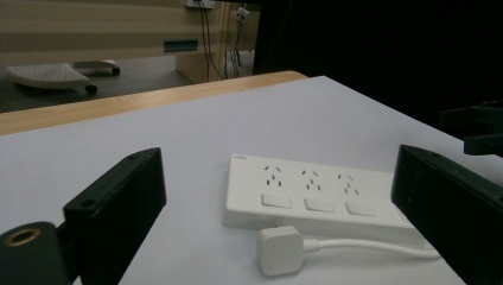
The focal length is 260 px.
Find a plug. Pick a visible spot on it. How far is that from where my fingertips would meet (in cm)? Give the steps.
Where the fingertips would meet: pixel (273, 159), depth ≈ 11.4 cm
Plug: pixel (280, 240), depth ≈ 20.8 cm
Forward = object depth − fingertip depth = 20.8 − 11.4 = 9.4 cm
Right of the fingertips ≈ 1.4 cm
Down from the fingertips ≈ 7.1 cm
Straight-line distance = √(forward² + right² + down²) = √(9.4² + 1.4² + 7.1²) = 11.9 cm
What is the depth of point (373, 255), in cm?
24.9
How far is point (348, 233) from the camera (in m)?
0.26
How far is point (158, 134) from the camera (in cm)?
35.2
